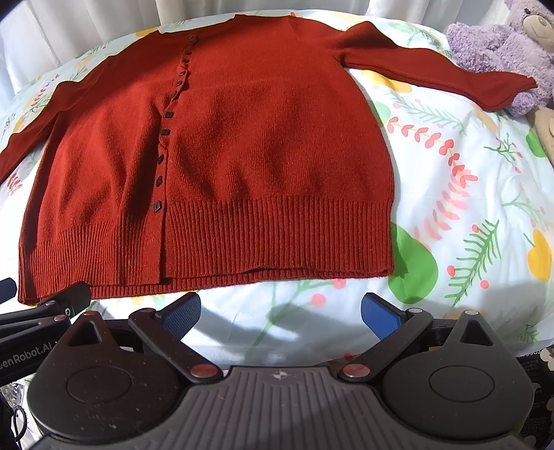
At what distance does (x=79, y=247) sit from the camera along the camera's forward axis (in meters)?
0.195

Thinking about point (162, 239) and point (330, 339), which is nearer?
point (330, 339)

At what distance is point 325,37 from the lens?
12.36 inches

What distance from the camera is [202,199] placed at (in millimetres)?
202

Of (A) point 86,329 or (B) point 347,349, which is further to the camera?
(B) point 347,349

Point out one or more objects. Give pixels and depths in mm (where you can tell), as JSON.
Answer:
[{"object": "purple plush toy", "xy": [502, 52]}, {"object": "floral bed sheet", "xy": [467, 207], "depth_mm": 206}]

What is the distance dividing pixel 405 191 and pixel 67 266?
331 millimetres

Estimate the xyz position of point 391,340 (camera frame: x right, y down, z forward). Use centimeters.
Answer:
(3.4, 3.3, 6.9)

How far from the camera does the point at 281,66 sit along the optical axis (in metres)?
0.283

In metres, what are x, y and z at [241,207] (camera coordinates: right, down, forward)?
(-0.032, -0.021, 0.205)

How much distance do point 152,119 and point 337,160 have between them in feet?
0.677

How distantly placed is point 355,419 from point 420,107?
32.7cm

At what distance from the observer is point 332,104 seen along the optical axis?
248 millimetres

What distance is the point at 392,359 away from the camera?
0.195 feet

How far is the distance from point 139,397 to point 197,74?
14.08 inches

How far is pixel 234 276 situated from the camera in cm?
18.8

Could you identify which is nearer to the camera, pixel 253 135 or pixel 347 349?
pixel 347 349

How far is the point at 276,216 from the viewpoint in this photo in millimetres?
203
